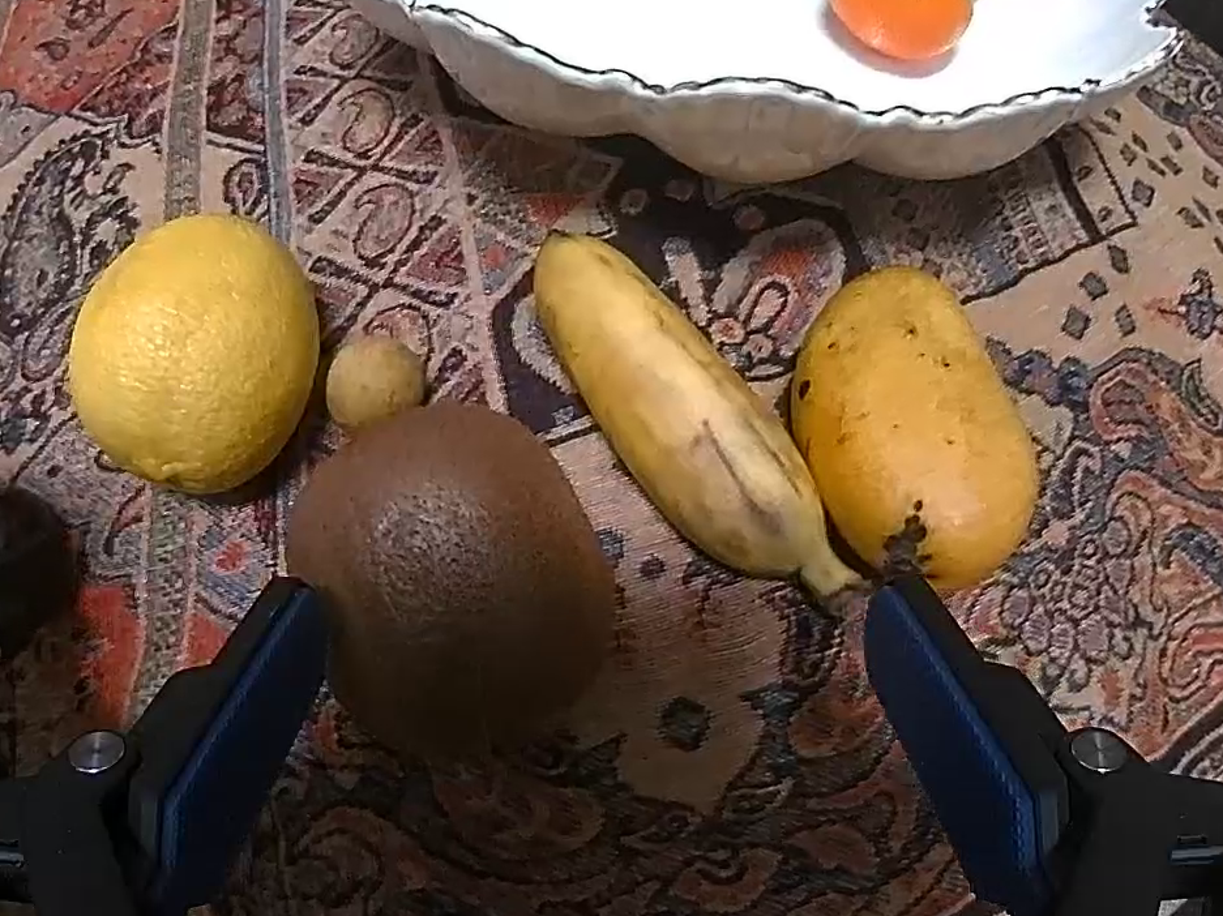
- In a mirror-image copy of this photo, is the kiwi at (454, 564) to the left or right of the yellow banana?
= right
- To shift a digital zoom from framing the kiwi to framing the yellow oval mango, which horizontal direction must the view pan in the image, right or left?
= right
- Which direction, left or right as seen in the image, should the yellow oval mango be nudged to get it closer to the yellow banana?
= left
